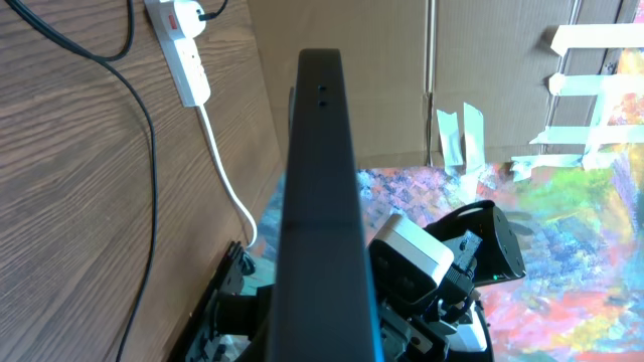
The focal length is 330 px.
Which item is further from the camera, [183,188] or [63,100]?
[183,188]

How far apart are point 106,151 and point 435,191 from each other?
0.873m

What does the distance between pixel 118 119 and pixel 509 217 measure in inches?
41.81

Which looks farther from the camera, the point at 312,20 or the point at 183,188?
the point at 312,20

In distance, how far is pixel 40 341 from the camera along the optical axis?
294 mm

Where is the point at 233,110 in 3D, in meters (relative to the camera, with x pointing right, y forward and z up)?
(-0.189, 0.697, 0.153)

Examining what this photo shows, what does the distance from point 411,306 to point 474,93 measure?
0.780 meters

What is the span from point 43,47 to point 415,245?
14.83 inches

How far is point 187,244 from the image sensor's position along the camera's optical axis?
0.515m

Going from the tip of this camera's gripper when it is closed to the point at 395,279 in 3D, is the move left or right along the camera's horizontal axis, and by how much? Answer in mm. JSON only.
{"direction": "right", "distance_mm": 45}

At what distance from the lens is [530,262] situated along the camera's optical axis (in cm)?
110.4

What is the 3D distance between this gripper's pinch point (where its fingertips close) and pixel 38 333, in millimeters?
338

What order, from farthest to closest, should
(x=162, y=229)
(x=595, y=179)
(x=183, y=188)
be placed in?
(x=595, y=179), (x=183, y=188), (x=162, y=229)

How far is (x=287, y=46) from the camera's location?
0.836m

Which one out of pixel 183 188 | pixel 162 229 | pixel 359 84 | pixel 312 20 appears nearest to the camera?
pixel 162 229

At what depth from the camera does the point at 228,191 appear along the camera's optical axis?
0.653 meters

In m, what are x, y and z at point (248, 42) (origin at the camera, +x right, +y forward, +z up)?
(-0.180, 0.786, 0.335)

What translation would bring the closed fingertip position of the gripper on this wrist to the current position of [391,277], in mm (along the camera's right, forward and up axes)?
(42, 101, -24)

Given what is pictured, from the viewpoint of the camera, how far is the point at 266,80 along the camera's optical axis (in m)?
0.889

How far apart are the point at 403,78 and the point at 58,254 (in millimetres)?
779

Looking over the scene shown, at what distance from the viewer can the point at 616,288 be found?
111.4cm

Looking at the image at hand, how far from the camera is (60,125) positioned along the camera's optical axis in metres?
0.320

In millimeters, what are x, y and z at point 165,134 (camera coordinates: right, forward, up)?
(-229, 474, 69)

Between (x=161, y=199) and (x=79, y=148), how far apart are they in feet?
0.456

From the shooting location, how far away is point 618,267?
106.8 cm

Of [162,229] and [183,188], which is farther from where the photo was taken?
[183,188]

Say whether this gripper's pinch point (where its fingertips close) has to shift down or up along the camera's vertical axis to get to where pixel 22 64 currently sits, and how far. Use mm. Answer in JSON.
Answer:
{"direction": "up", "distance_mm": 138}
